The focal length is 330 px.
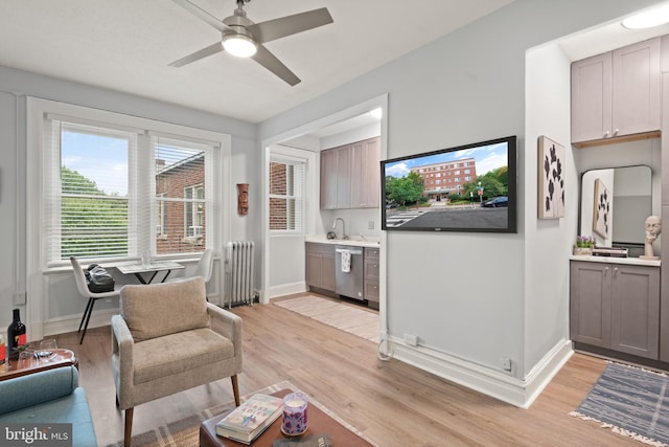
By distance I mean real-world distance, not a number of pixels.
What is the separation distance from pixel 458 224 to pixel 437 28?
1.59 meters

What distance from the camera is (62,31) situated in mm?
2756

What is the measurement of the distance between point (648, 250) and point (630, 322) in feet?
2.17

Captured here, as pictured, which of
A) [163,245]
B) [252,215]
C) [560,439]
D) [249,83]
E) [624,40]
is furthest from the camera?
[252,215]

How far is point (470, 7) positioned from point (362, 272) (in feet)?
11.3

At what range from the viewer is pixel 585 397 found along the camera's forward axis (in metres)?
2.43

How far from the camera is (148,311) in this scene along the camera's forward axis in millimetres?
2348

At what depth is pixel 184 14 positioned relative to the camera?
250 centimetres

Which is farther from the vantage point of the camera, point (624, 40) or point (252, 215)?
point (252, 215)

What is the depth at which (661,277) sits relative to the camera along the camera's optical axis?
111 inches

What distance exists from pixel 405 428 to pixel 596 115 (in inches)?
128

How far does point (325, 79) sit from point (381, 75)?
25.8 inches

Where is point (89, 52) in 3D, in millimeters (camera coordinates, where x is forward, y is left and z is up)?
(3098, 2273, 1580)

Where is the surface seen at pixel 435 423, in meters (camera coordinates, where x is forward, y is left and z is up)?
(2.14, -0.65, -1.28)

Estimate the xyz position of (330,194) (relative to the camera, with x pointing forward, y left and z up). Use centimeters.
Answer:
(595, 7, 52)

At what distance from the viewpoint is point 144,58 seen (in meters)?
3.19

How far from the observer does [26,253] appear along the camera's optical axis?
3.54 m

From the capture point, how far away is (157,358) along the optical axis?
2.00 metres

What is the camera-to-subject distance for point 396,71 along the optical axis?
125 inches

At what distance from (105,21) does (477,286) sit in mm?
3542

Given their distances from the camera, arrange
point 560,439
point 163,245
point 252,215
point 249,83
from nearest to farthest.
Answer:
point 560,439 → point 249,83 → point 163,245 → point 252,215

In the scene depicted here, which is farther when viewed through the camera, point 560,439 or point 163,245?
point 163,245
